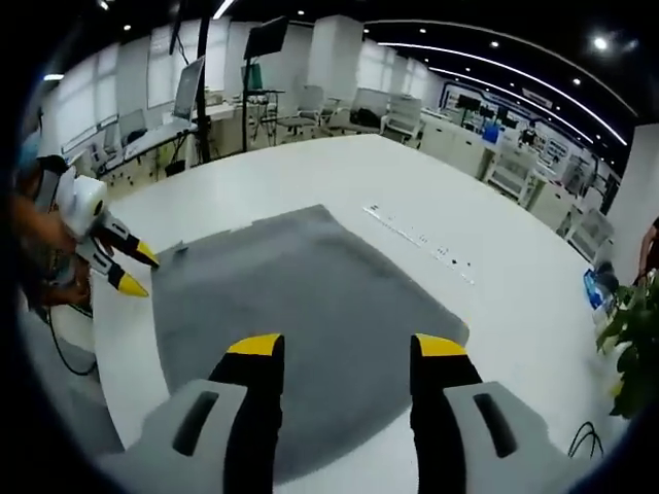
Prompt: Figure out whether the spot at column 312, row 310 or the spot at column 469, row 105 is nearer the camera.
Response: The spot at column 312, row 310

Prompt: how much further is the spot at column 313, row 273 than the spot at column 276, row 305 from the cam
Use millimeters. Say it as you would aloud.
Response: Forty-seven millimetres

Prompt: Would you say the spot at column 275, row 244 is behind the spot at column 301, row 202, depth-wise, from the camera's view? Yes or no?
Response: No

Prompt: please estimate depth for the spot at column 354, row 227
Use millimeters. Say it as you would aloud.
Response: Three hundred ninety-five millimetres

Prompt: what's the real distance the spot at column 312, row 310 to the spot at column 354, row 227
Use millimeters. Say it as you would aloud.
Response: One hundred eighty-five millimetres

